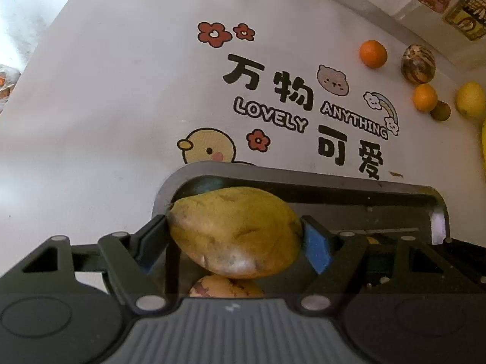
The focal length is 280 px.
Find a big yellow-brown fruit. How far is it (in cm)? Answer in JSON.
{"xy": [238, 231], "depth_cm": 13.2}
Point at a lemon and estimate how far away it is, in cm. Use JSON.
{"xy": [471, 95], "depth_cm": 30.7}
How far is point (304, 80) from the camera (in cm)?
25.1
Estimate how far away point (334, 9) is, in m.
0.30
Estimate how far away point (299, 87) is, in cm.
24.7
